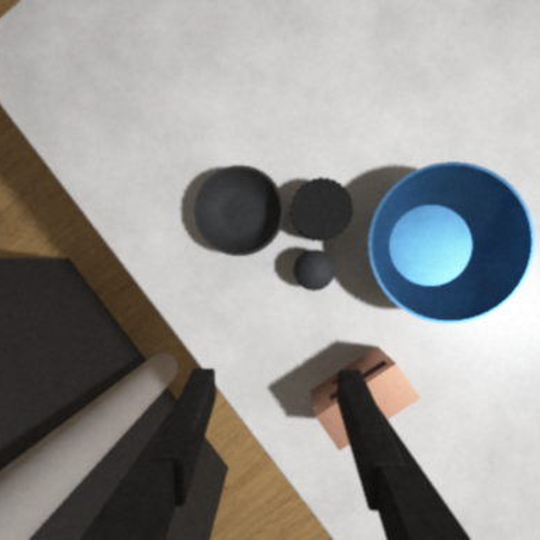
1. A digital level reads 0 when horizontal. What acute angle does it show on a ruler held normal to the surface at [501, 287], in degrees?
26
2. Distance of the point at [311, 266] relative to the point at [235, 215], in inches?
3.7
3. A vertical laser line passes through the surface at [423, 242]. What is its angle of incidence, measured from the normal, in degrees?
0
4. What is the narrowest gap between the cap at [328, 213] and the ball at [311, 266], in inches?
0.3
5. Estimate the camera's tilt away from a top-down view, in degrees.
3
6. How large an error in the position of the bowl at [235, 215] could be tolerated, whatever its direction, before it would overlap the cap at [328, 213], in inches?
0.2
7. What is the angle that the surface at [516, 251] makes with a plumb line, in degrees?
27
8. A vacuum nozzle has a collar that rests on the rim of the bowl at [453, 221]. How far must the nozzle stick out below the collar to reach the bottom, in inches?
1.7
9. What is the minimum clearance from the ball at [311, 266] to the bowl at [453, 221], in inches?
1.3
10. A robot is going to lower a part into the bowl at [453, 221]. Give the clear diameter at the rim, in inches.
5.2
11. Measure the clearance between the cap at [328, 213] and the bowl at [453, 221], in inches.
0.8
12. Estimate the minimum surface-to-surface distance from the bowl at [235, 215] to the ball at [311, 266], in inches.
1.1
